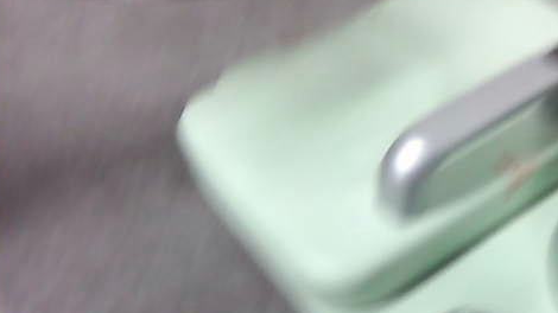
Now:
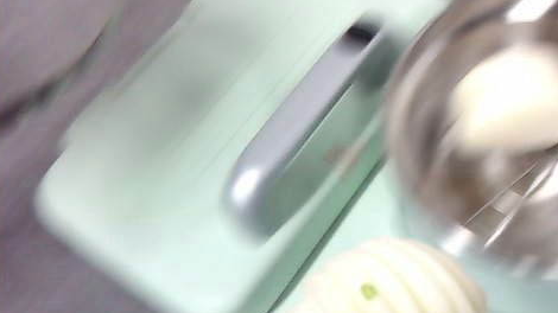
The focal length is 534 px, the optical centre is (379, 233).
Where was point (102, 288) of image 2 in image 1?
[200, 235]
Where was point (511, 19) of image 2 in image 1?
out of view
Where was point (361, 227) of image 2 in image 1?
[508, 252]
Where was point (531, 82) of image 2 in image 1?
out of view
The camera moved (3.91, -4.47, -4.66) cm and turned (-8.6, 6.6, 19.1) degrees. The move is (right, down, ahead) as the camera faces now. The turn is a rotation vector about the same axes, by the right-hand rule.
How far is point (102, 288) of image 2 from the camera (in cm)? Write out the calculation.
In image 1: (200, 235)
Lens distortion: small
With the camera's turn undone = (200, 235) rotated by (8.6, -6.6, -19.1) degrees = (127, 226)
Shift in y = 226 - 288 = -62 px
Pixels from centre = 226 - 233 = -7 px
Depth = (focal length * move down - pixels from centre * move ahead) / shift = (534 * (-4.47) - (-7) * (-4.66)) / (-62) = (-2386.98 - 32.62) / (-62) = -2419.6 / (-62) = 39.0 cm
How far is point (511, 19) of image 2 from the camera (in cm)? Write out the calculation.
In image 1: out of view, so can't triangulate
Depth by eye: about 28.0 cm
